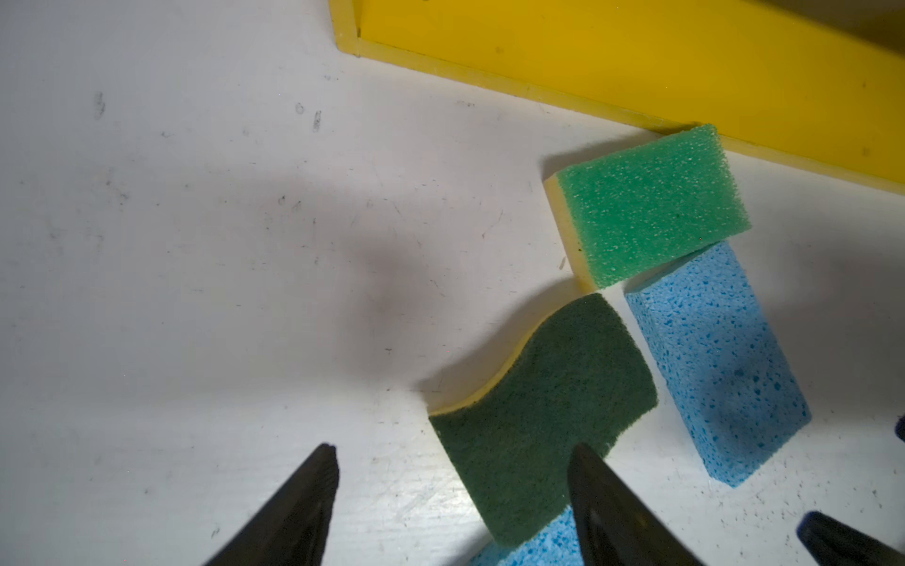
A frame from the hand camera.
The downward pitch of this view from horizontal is 77 degrees.
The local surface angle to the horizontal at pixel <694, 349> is 2 degrees.
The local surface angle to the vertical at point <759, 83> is 89 degrees.
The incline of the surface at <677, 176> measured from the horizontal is 0 degrees.
